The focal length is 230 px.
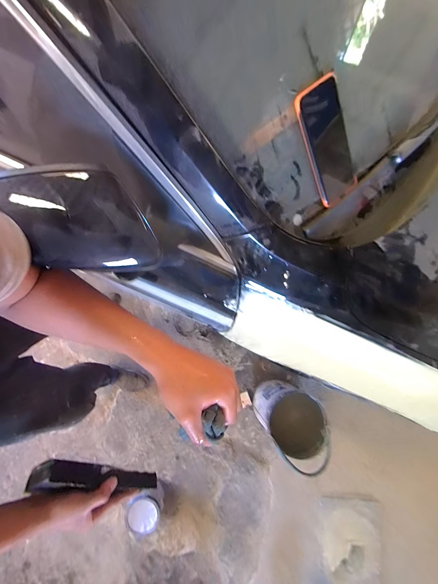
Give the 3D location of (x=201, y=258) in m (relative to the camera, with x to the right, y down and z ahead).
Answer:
(-0.033, -0.060, 0.421)

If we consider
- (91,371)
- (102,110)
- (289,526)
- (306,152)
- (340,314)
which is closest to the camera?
(102,110)

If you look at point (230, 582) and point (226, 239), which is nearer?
point (226, 239)

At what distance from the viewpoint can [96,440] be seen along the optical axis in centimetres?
120.5

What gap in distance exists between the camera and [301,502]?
1228 mm

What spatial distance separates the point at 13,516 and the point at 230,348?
1.088 m

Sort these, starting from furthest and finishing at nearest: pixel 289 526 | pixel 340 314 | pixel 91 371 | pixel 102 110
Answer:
pixel 289 526 → pixel 91 371 → pixel 340 314 → pixel 102 110

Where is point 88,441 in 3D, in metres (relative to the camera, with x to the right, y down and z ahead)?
(-0.716, 0.823, 1.202)

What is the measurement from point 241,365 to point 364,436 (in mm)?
787

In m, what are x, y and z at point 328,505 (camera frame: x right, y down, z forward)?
(0.593, 1.164, 1.209)

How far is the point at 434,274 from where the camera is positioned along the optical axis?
16.79 inches

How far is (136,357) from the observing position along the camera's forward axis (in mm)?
279

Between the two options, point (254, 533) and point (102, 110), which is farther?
point (254, 533)

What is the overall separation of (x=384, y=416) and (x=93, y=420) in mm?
1637

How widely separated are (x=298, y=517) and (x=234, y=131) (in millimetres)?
1757

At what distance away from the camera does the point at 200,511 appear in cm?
117.9

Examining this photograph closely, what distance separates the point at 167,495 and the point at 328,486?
0.879 meters

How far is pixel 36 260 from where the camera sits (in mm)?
277

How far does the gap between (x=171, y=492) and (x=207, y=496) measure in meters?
0.202

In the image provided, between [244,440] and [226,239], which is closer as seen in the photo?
[226,239]

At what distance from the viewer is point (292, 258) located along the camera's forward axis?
1.242 ft

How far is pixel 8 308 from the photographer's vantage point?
29.6 centimetres

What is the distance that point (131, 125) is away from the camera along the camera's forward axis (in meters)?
0.277
